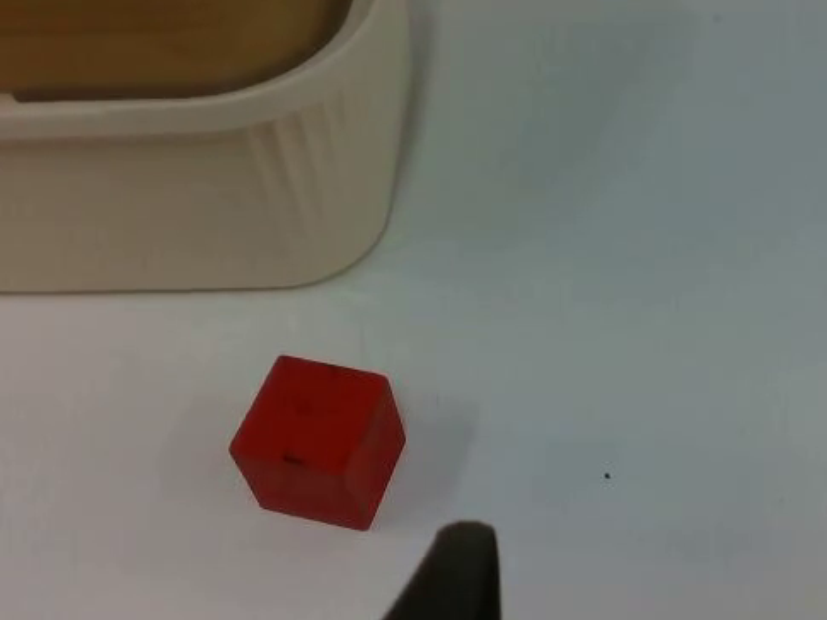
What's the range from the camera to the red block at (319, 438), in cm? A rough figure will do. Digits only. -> 42
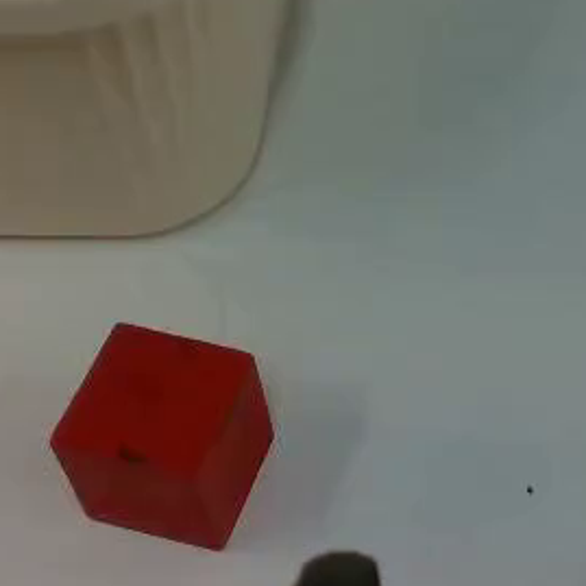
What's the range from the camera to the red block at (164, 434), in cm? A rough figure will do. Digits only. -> 42
